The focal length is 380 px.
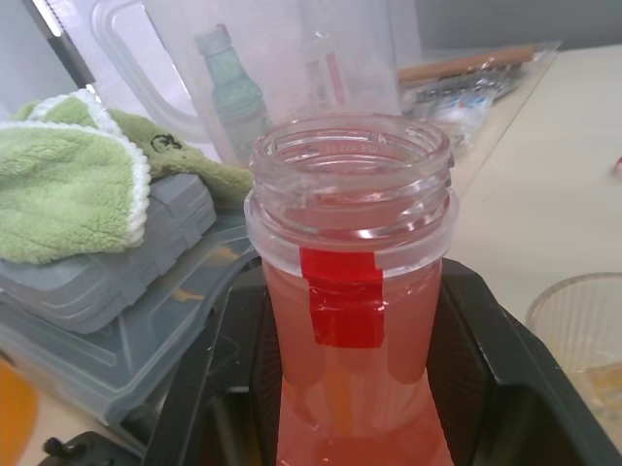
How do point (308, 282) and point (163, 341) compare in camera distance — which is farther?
point (163, 341)

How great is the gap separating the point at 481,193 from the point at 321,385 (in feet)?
1.149

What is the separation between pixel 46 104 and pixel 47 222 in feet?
0.287

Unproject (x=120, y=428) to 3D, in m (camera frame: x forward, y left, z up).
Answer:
(0.183, 0.091, -0.093)

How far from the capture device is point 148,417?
185 mm

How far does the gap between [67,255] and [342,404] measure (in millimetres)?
181

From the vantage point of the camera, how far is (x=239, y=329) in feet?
0.205

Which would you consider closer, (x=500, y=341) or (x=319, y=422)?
(x=500, y=341)

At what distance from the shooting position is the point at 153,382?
186 mm

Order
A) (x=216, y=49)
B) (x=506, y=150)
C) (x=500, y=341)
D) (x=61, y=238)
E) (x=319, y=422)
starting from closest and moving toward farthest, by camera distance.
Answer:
(x=500, y=341) → (x=319, y=422) → (x=61, y=238) → (x=216, y=49) → (x=506, y=150)

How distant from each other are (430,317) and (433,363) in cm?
1.1

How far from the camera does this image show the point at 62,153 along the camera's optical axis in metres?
0.213

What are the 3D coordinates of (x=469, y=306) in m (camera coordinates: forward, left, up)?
(0.065, -0.027, -0.012)

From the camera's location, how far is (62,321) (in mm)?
208

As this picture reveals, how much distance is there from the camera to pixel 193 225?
25.7cm

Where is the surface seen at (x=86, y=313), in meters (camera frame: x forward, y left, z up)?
(0.206, 0.122, -0.043)

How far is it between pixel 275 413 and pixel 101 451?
21.6 centimetres

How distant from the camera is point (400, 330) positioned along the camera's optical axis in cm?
6.5

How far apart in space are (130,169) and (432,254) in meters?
0.187

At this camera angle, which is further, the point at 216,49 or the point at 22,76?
the point at 22,76

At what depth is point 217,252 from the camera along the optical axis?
249 millimetres

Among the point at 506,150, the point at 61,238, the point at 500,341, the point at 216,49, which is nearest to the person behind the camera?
the point at 500,341

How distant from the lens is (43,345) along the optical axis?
0.735 ft
